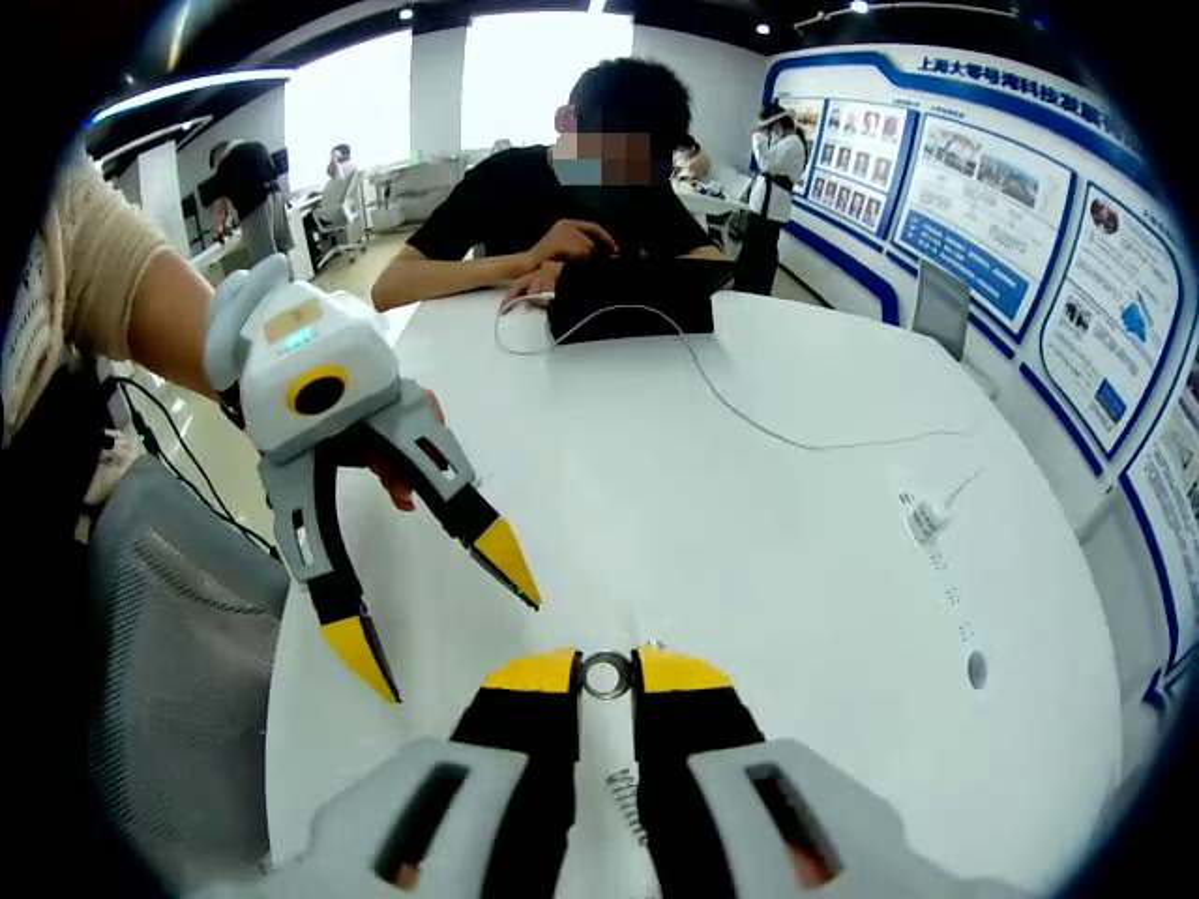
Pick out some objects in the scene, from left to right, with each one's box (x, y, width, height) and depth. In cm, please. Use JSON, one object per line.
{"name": "white office chair", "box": [313, 170, 54, 100], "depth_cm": 231.7}
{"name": "black laptop", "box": [547, 257, 187, 86], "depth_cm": 47.0}
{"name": "metal spring", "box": [605, 768, 43, 79], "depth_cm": 17.3}

